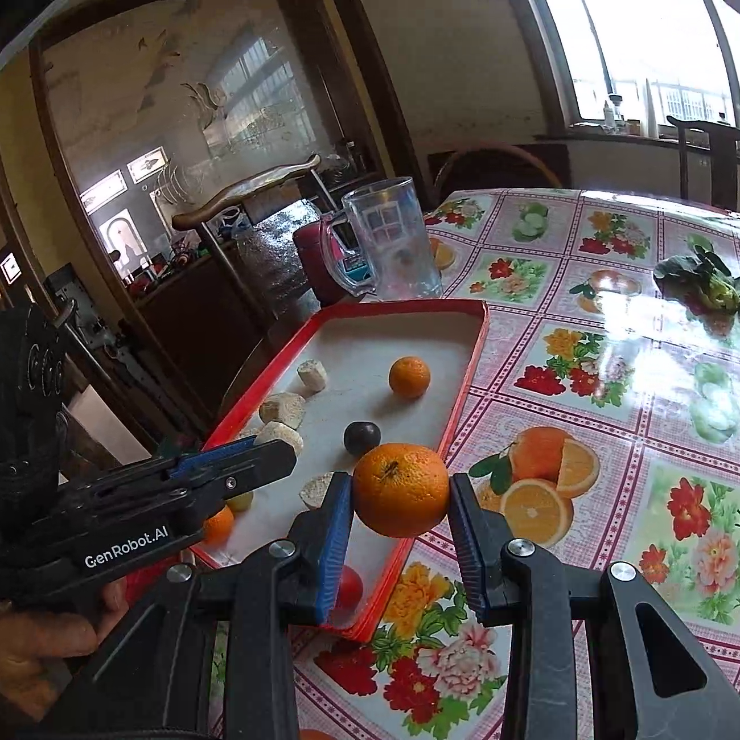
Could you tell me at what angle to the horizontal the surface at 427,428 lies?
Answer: 0°
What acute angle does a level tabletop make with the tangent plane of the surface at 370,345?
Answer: 5°
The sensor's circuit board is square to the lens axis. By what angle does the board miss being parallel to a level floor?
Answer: 55°
